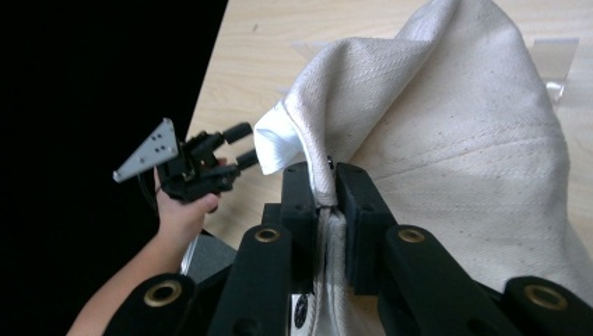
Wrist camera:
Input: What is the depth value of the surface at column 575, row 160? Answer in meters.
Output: 0.268
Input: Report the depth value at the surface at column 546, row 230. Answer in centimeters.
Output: 13.4
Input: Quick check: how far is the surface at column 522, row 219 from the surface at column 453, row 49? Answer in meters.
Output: 0.092
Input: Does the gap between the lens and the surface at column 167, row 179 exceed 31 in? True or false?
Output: False
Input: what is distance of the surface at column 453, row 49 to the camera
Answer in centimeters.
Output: 16.2
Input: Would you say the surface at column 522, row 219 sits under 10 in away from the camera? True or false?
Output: True
